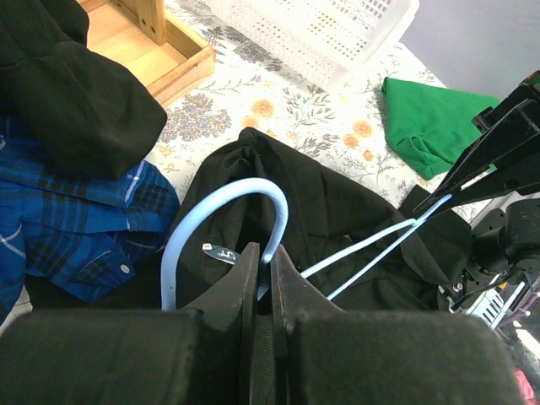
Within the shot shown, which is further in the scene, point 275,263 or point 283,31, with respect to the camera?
point 283,31

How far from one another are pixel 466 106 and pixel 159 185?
0.587 meters

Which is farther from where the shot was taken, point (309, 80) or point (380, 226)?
point (309, 80)

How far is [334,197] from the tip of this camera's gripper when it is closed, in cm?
32.2

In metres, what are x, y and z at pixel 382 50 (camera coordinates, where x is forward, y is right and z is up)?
(0.523, 0.177, 0.252)

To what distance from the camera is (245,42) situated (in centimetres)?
59.8

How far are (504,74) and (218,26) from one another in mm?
568

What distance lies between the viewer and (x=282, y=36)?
0.526m

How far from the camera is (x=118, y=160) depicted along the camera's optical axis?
0.847 feet

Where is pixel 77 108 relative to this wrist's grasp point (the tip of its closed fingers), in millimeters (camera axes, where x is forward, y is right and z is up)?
(59, -121, 82)

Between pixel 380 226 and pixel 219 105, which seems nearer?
pixel 380 226

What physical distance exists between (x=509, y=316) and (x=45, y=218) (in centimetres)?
63.8

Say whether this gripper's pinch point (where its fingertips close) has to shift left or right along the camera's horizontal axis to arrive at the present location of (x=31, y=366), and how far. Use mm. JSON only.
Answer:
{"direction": "left", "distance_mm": 19}

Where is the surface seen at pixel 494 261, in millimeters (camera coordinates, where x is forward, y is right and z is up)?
(483, 330, -82)

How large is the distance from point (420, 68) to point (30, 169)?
27.67 inches

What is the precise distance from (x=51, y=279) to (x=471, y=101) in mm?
745

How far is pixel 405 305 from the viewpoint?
451mm

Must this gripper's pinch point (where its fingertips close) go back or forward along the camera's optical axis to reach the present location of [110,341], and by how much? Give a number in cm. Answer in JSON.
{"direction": "back", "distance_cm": 11.7}

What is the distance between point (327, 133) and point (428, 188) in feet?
0.653

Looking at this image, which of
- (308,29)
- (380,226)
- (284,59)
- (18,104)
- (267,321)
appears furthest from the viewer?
(308,29)

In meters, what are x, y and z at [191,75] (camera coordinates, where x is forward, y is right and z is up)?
(0.503, -0.125, 0.202)

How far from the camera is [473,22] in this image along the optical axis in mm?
639

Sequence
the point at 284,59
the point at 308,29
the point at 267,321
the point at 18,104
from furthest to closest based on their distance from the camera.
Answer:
the point at 308,29 > the point at 284,59 > the point at 267,321 > the point at 18,104

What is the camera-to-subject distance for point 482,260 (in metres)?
0.500

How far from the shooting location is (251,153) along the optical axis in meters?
0.377

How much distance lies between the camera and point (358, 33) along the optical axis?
66.5cm

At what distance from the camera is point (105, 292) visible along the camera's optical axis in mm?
382
